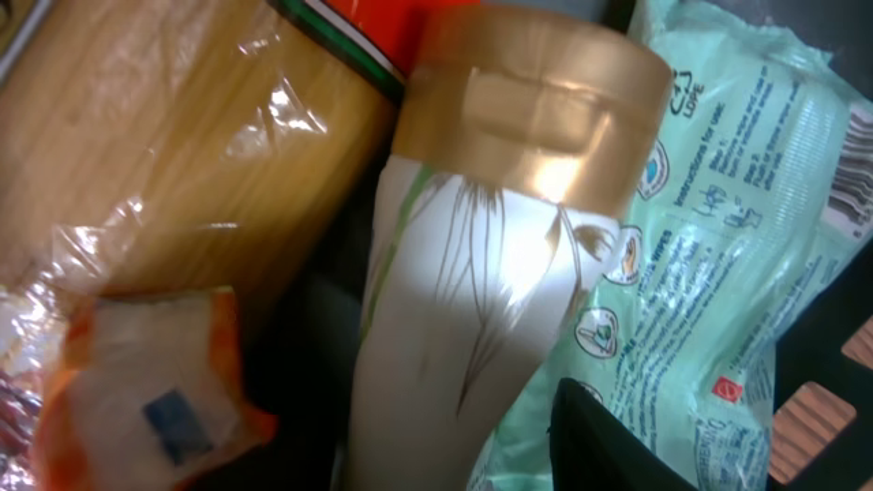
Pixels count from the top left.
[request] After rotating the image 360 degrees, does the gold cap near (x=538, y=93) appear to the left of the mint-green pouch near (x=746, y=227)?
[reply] yes
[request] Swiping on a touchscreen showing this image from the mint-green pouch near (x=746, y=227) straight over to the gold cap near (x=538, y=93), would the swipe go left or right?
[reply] left
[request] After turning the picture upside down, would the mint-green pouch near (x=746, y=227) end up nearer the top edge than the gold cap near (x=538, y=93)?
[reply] yes
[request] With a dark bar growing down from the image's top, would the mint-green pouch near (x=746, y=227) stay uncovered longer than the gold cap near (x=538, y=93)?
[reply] yes
